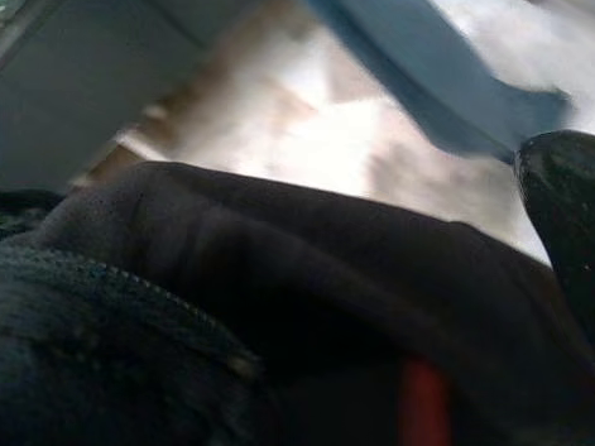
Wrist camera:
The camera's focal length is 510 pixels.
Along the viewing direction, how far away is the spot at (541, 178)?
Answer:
about 9 centimeters
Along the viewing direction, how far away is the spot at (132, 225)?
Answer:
about 8 centimeters
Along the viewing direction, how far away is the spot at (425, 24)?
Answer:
about 46 centimeters
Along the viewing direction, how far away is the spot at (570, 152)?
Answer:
about 8 centimeters
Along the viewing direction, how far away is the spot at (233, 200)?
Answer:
about 8 centimeters
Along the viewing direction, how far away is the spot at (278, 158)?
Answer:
about 109 centimeters
